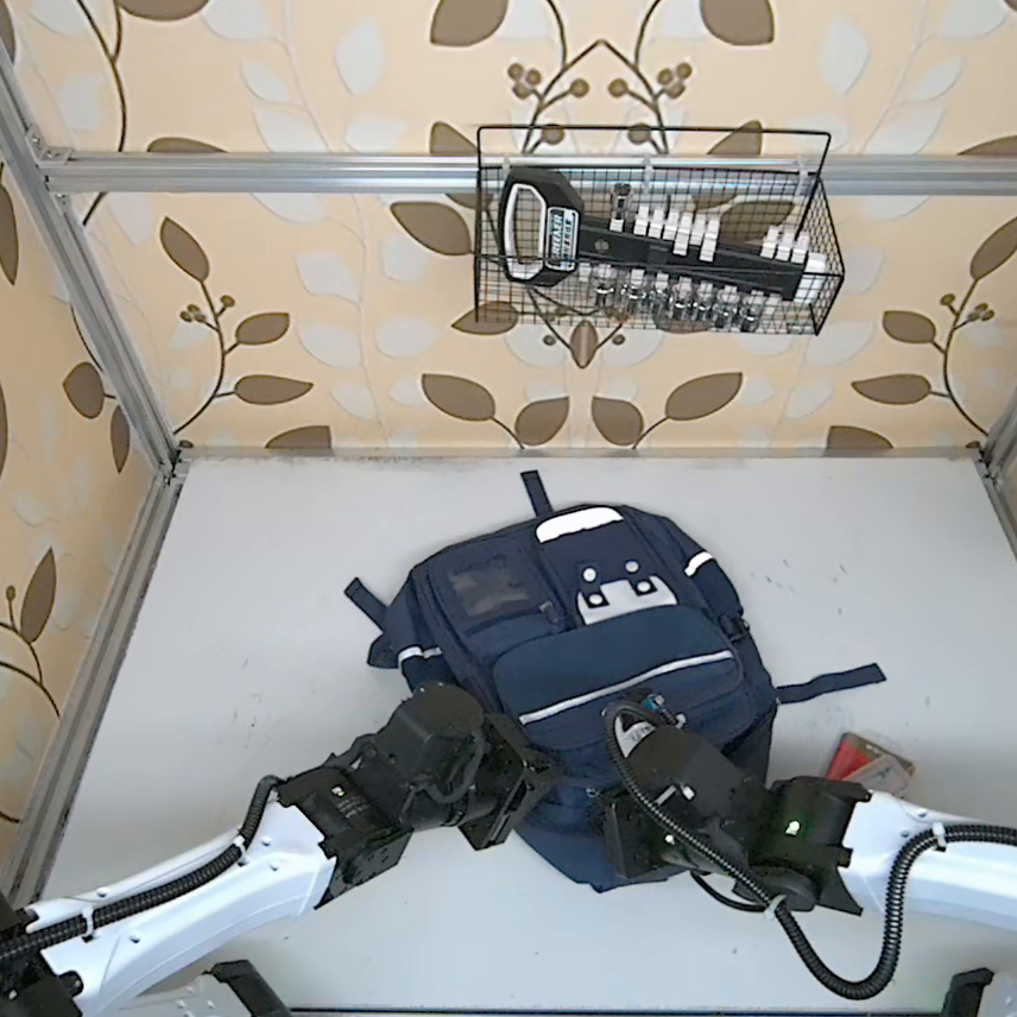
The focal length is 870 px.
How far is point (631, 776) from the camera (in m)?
0.61
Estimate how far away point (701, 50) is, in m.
0.85
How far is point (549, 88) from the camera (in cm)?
88.7
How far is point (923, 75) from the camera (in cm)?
87.3
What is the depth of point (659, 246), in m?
0.85
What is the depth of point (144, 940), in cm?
47.1
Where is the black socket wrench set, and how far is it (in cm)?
(651, 263), 87.3 cm
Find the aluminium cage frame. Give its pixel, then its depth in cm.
(59, 174), 93.3 cm
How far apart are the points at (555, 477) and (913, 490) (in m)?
0.49
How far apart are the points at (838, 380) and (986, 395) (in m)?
0.20
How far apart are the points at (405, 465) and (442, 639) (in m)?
0.35
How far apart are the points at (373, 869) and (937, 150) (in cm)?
89.8
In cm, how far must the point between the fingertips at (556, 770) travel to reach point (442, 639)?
21.9
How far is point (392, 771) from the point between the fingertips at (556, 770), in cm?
22.4
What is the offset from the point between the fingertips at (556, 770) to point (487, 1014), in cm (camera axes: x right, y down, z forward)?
-6.3, 21.5, -2.2
